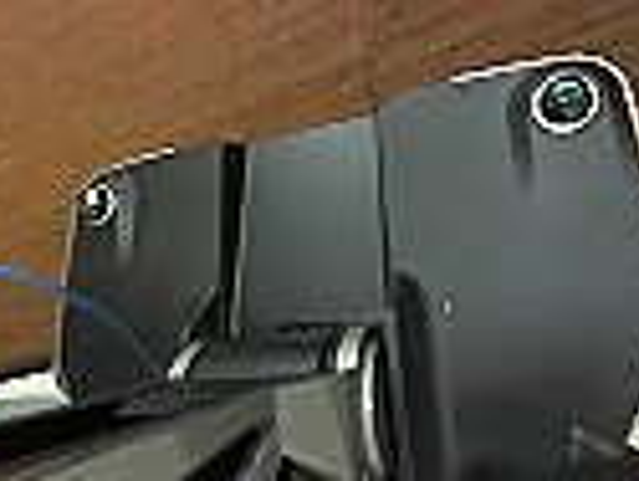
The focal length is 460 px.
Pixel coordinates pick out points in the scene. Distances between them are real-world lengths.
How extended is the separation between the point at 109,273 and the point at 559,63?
1.787 ft

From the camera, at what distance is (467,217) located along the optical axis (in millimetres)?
422

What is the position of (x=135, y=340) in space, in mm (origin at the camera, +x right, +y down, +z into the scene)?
(-206, 113, 539)

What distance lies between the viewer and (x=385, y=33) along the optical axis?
74.9 cm

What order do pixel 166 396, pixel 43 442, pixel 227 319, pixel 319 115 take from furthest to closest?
pixel 319 115 → pixel 227 319 → pixel 166 396 → pixel 43 442

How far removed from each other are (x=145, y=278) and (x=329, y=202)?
0.767ft

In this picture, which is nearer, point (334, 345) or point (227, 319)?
point (334, 345)

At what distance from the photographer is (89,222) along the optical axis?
607 millimetres

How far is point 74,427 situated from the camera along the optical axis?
23.7 centimetres

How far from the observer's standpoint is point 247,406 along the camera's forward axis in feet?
0.708

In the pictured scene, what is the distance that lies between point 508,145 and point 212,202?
1.074 ft

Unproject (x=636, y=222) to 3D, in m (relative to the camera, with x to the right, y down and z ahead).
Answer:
(0.267, -0.015, 0.368)

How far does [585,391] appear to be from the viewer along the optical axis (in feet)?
1.178

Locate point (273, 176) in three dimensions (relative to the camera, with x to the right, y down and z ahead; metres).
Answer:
(-0.054, -0.077, 0.563)

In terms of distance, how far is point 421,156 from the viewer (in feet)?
1.491

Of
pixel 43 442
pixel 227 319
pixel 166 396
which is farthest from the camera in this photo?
pixel 227 319

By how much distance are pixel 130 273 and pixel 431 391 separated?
377 mm

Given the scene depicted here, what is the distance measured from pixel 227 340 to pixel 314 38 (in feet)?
1.971

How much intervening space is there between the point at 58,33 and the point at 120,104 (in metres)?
0.257

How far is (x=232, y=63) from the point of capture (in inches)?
34.52

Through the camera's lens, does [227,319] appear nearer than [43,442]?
No

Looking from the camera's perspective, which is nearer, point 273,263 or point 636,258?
point 636,258

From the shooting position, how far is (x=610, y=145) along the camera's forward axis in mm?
387
